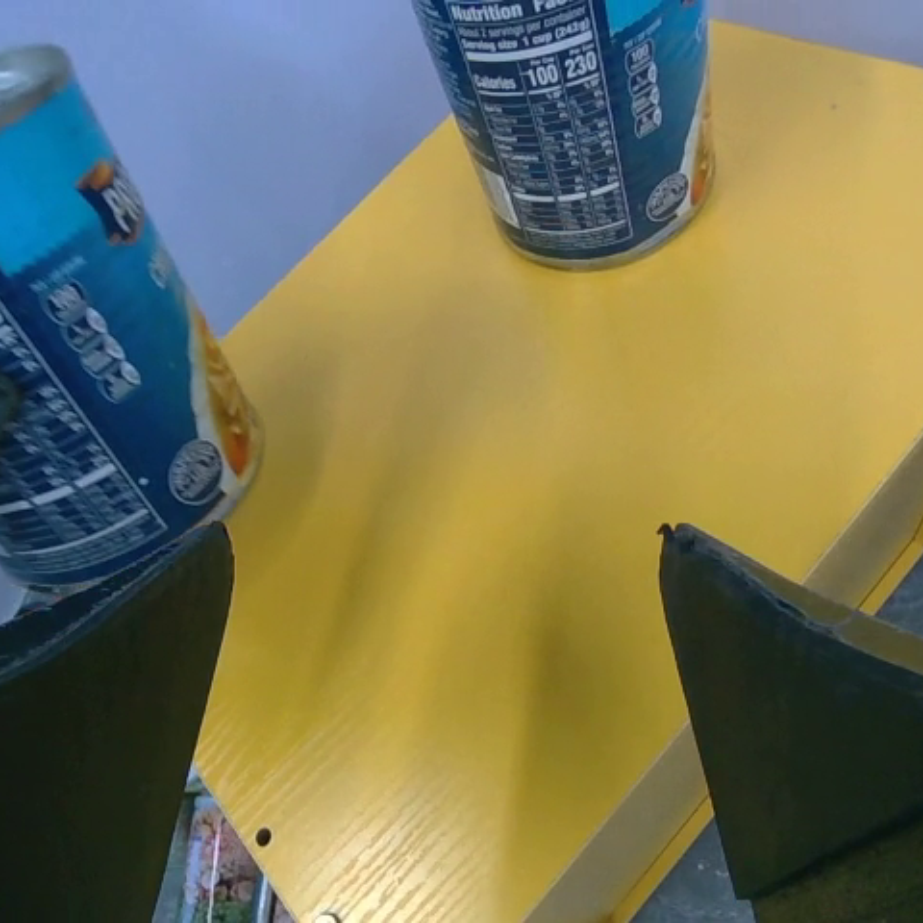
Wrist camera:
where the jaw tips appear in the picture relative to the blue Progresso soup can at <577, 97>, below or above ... below
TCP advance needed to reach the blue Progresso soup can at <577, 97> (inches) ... 5.1
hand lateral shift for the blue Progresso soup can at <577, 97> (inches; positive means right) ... 1.5
